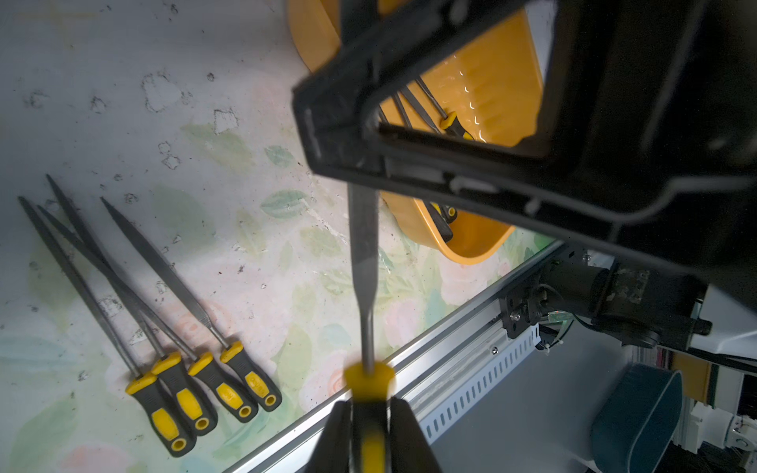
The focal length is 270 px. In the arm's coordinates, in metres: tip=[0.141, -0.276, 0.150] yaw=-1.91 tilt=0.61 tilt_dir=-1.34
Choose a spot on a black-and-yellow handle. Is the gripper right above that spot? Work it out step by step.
Black-and-yellow handle: at (232, 396)
Where the gripper would land: (371, 398)
Offset right in the picture ≈ -0.043 m
Offset up in the picture ≈ -0.064 m
Picture right, in the arm's axes = (cos(yaw), sin(yaw)) = (cos(-1.91), sin(-1.91)) = (-0.333, -0.943)
Picture up, in the arm's axes = (-sin(yaw), cos(yaw)) = (0.943, -0.333)
Move = offset right * picture right + offset up * picture up = -0.043 * (-0.333, -0.943) + (-0.064) * (0.943, -0.333) = (-0.046, 0.062) m
Goal = tip + move = (0.141, -0.276) + (-0.046, 0.062) = (0.095, -0.214) m
Length of the move = sqrt((-0.046)^2 + 0.062^2) = 0.077 m
Lined up (within 0.02 m)? 0.077 >= 0.02, so no
